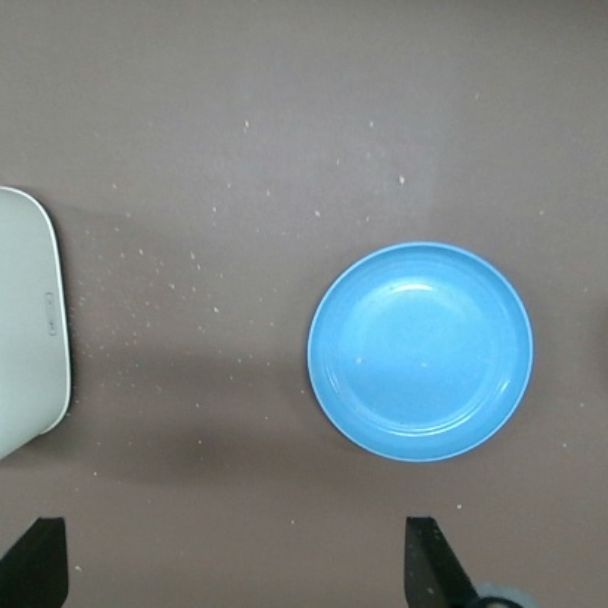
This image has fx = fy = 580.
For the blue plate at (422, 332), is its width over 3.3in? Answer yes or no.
Yes.
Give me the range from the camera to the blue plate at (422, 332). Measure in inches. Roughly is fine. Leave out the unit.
21
